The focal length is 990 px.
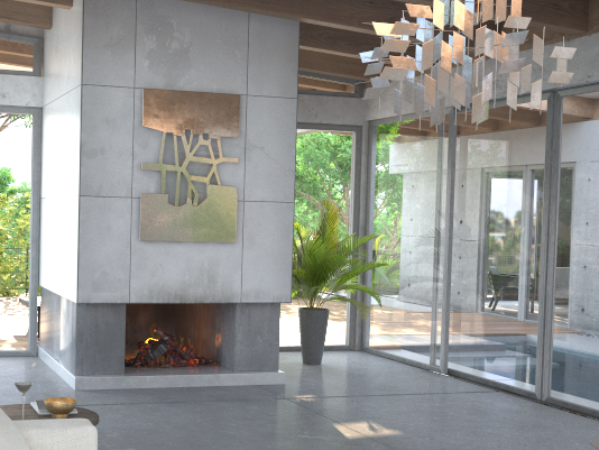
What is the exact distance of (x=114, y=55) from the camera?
341 inches

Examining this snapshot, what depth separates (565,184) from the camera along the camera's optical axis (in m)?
8.89

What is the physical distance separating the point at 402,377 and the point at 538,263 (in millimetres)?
1851

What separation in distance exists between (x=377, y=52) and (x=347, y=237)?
731cm

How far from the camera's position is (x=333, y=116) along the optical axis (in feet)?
38.8

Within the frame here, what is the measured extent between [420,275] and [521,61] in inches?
295

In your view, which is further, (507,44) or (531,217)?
(531,217)

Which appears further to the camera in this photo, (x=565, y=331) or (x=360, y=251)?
(x=360, y=251)

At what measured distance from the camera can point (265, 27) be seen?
9232 mm

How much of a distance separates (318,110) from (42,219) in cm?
349

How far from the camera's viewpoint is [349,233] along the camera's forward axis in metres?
12.0

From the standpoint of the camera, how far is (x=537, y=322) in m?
9.17

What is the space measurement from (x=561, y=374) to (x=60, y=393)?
434 centimetres

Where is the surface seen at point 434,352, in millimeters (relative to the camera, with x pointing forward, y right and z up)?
(10558, 1398, -1338)

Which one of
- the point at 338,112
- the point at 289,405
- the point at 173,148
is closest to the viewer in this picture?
the point at 289,405

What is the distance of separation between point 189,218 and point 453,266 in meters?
3.01

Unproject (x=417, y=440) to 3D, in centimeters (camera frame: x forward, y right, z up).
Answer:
(721, 84, -154)

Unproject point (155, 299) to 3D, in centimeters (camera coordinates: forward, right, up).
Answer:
(885, -129, -67)

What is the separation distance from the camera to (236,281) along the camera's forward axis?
361 inches

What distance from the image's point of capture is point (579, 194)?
28.6 feet

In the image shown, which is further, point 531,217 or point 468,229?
point 468,229

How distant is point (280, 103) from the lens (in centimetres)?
931

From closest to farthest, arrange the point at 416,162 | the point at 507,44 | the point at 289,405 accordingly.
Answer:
the point at 507,44, the point at 289,405, the point at 416,162
